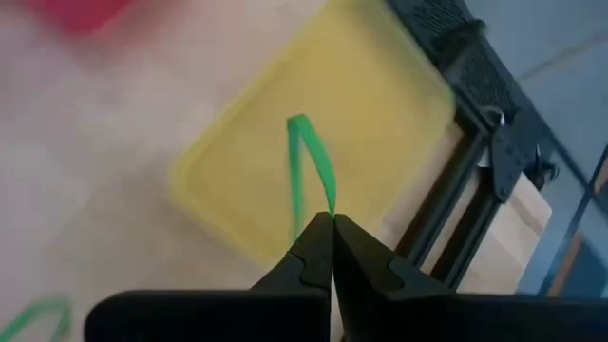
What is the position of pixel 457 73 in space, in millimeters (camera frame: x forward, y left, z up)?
(296, -146, 96)

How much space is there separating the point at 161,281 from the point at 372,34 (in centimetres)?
27.5

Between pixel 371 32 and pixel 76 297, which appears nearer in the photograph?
pixel 76 297

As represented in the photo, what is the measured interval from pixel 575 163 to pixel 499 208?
222.4cm

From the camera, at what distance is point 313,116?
0.266 meters

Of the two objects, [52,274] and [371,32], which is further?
[371,32]

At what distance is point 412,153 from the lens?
0.308 meters

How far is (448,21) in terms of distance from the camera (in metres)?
0.315

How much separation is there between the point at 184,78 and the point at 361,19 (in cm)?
16.7

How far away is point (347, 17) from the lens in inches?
10.93

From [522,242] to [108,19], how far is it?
48.4cm

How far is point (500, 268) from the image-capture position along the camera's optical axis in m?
0.368

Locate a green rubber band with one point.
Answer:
(309,166)

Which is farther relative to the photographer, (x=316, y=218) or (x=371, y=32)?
(x=371, y=32)

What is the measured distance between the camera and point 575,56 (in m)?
1.966

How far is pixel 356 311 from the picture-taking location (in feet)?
0.249

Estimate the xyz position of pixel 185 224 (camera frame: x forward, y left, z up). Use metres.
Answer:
(0.229, 0.089, -0.038)

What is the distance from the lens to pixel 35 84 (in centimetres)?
19.3

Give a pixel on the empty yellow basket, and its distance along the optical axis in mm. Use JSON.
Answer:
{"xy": [381, 123], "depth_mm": 293}
